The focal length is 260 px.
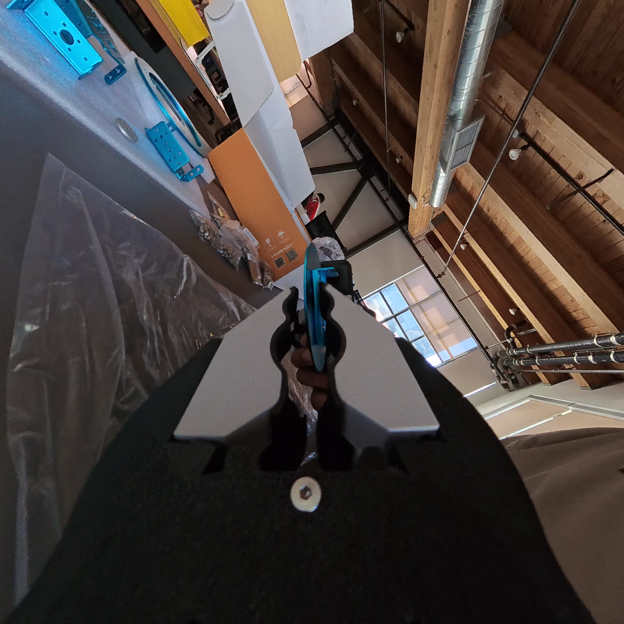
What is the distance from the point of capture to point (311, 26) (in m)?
0.96

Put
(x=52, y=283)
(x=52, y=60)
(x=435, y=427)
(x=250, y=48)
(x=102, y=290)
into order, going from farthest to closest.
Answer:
(x=250, y=48) → (x=52, y=60) → (x=102, y=290) → (x=52, y=283) → (x=435, y=427)

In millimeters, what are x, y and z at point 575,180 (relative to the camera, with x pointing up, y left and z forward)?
(1365, -2732, 2712)

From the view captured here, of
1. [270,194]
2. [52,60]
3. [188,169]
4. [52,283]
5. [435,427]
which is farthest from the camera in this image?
[270,194]

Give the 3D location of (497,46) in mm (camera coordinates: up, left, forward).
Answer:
(2577, -1795, 2539)

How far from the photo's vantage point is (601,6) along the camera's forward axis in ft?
6.20

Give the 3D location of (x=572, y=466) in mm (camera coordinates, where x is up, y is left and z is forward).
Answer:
(-145, -245, 246)

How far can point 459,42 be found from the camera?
8.483ft

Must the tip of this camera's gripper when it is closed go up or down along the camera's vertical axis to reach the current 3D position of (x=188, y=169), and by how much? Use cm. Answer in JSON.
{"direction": "up", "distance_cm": 17.8}

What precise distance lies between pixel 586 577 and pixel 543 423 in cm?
451.1

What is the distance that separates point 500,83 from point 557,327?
3.36 meters

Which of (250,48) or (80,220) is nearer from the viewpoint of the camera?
(80,220)

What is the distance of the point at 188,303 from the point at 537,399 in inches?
224.23

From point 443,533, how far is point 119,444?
2.76 inches

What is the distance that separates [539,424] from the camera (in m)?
3.46

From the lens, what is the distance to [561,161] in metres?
2.73

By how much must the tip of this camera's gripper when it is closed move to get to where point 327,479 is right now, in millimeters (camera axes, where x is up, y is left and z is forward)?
(-48, -3, -101)

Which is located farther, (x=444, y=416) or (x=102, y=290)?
(x=102, y=290)

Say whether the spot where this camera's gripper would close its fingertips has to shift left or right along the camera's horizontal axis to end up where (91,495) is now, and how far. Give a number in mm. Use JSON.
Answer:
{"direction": "left", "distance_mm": 45}

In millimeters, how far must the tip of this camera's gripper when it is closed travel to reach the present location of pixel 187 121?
417

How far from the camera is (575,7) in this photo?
1542 mm

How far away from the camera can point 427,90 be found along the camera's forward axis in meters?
3.08

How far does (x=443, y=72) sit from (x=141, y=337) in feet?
13.13

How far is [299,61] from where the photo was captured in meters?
1.05

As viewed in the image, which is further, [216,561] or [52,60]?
[52,60]

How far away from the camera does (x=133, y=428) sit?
0.213 ft

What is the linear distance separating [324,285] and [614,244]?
409.1cm
